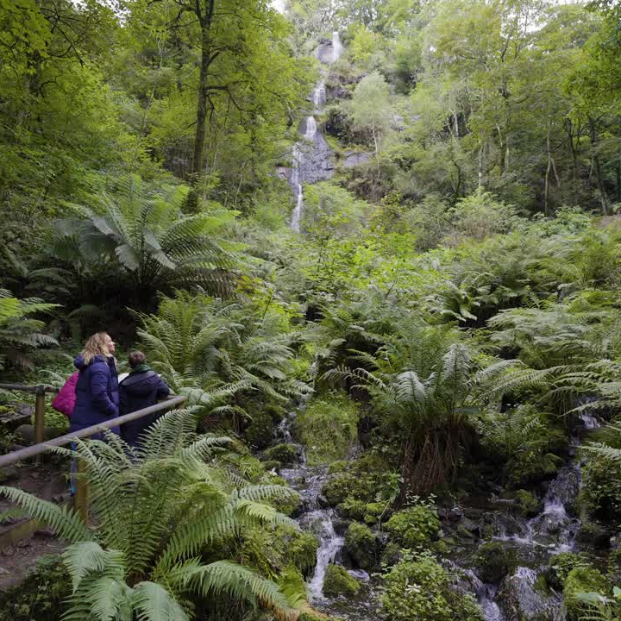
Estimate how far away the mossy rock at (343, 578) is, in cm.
379.7
